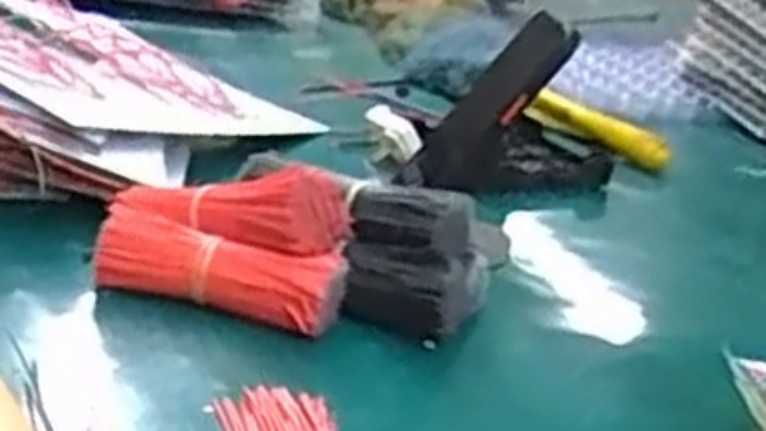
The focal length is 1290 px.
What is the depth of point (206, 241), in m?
0.611
